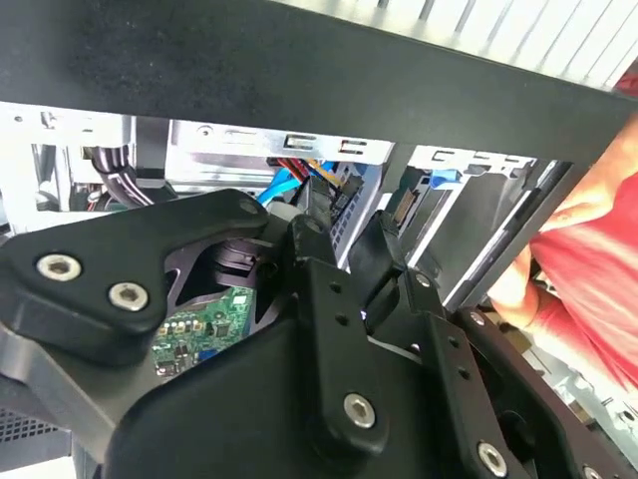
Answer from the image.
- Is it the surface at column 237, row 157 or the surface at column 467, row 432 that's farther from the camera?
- The surface at column 237, row 157
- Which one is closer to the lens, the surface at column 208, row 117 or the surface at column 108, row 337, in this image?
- The surface at column 108, row 337
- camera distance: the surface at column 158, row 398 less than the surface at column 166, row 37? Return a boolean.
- True
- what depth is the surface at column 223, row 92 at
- Approximately 113 mm
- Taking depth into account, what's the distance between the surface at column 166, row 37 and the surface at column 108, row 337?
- Approximately 75 mm
